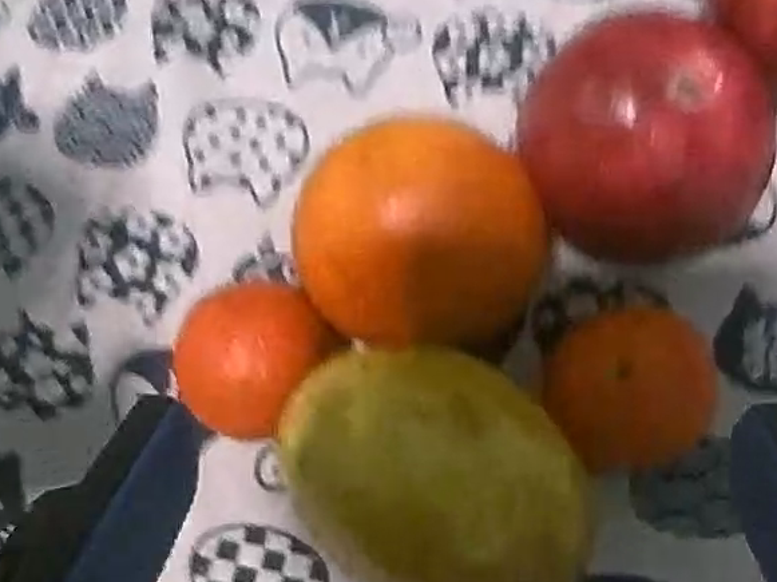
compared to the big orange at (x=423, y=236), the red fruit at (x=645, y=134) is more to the right in this shot.
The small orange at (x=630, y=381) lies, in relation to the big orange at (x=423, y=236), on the right side of it in the image.
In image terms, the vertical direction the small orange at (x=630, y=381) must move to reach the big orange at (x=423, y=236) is up.
